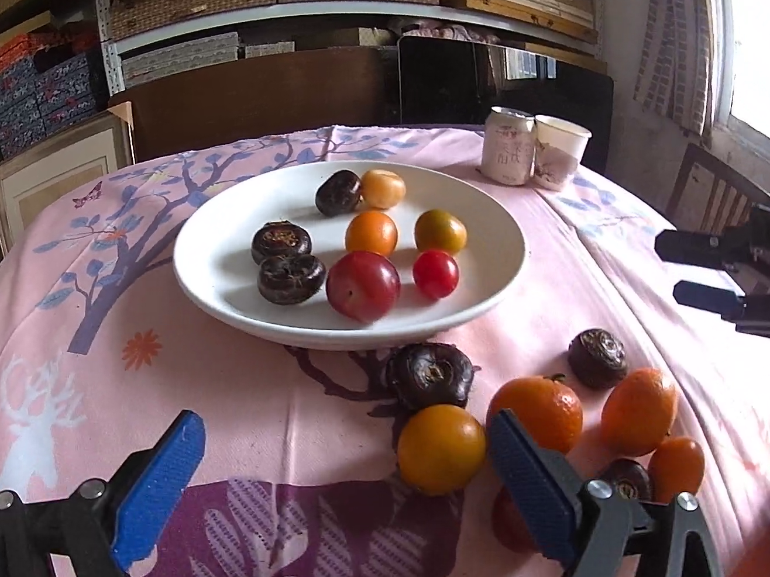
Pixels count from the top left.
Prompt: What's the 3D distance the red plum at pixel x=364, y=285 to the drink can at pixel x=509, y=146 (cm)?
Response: 30.1 centimetres

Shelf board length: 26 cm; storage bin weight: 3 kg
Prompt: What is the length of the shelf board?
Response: The shelf board is 26 cm long.

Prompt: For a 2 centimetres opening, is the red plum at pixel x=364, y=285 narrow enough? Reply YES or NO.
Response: NO

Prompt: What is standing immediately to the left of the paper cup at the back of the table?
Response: A drink can.

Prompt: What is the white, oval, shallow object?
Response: It is a plate.

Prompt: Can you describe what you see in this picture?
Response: A white oval plate of assorted fruits and dark round items sits on a pink patterned tablecloth, with more of them on the cloth in front, a can and a cup behind, and blue-padded gripper fingers in the foreground.

